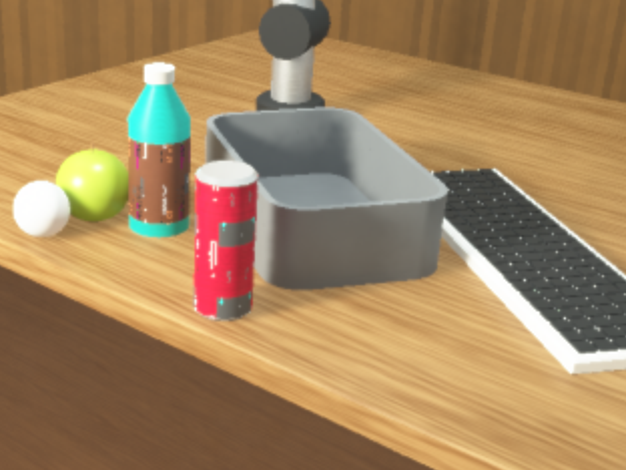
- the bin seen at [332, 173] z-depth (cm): 129
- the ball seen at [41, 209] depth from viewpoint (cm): 105
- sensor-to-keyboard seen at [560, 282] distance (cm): 102
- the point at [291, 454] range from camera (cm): 216
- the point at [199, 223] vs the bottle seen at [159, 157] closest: point at [199, 223]
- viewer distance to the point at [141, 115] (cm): 106
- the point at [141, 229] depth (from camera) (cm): 110
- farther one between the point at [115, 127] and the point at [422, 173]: point at [115, 127]
